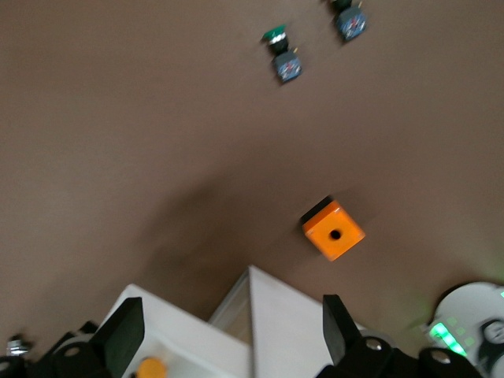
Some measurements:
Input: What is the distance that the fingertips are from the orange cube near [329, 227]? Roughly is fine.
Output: 0.39 meters
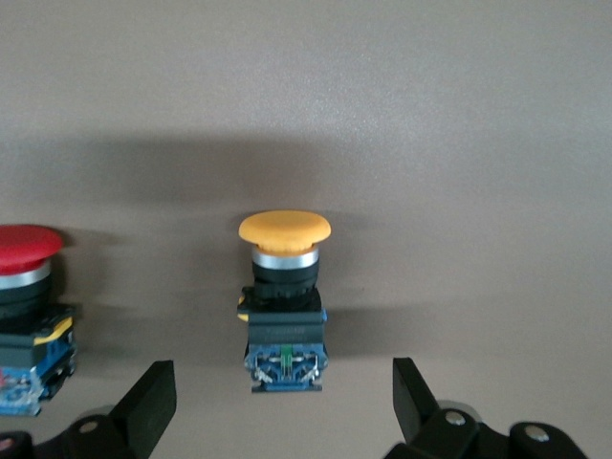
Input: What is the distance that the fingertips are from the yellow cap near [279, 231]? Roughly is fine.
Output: 0.06 meters
